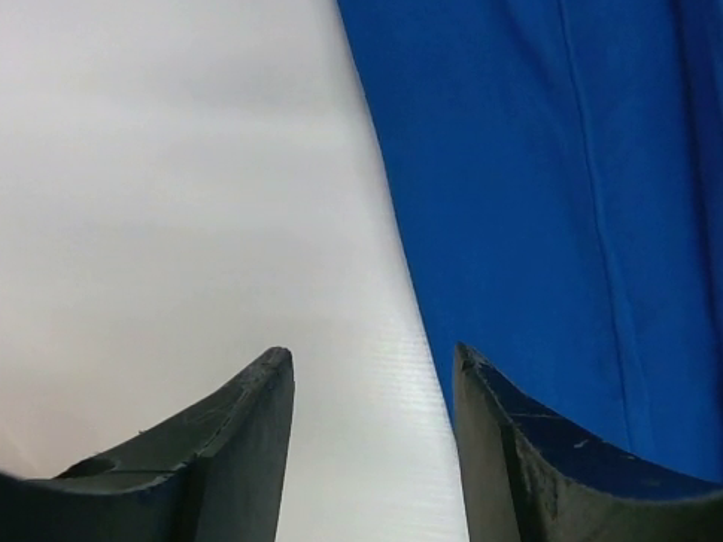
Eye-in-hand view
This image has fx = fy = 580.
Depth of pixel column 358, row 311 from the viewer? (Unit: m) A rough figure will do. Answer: About 0.26 metres from the camera.
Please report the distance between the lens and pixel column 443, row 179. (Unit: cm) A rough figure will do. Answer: 24 centimetres.
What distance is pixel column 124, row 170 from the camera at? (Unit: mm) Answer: Looks like 252 millimetres.
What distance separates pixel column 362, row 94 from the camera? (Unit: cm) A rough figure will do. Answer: Somewhere near 24 centimetres.
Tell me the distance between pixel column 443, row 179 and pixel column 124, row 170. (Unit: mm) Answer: Close to 136 millimetres.
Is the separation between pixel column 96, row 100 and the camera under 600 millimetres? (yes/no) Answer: yes
